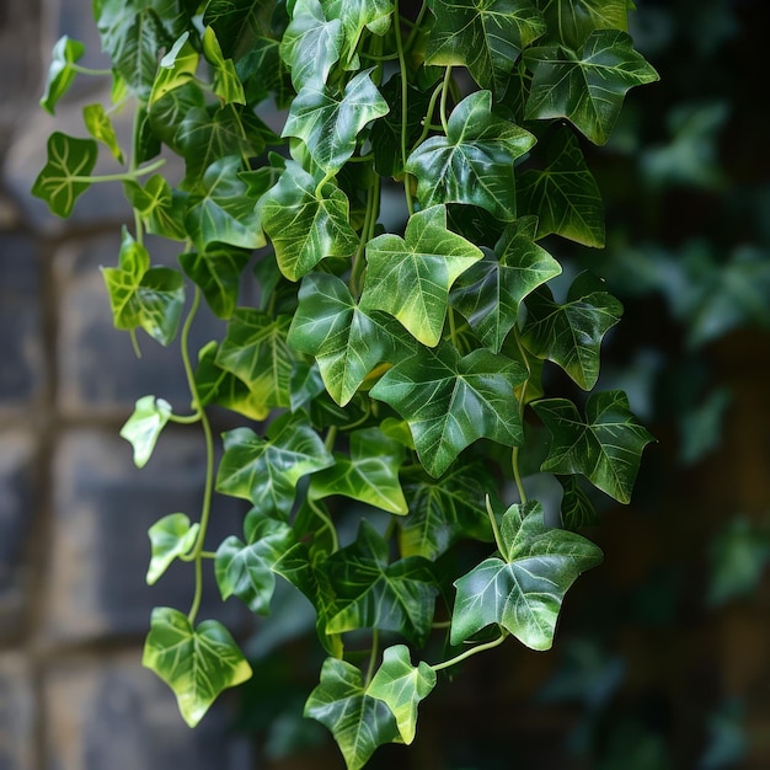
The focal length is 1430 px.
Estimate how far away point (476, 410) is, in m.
0.562
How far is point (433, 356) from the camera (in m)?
0.568
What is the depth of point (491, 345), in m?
0.562
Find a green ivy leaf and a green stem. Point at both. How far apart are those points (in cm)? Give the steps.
Green ivy leaf: at (523, 579), depth ~ 55.8 cm
Green stem: at (472, 652), depth ~ 56.5 cm
Difference across the image ~ 3.5 cm
Depth difference = 56.5 - 55.8 = 0.7 cm
Straight-line distance = sqrt(difference across the image**2 + depth difference**2) = sqrt(3.5**2 + 0.7**2) = 3.6 cm
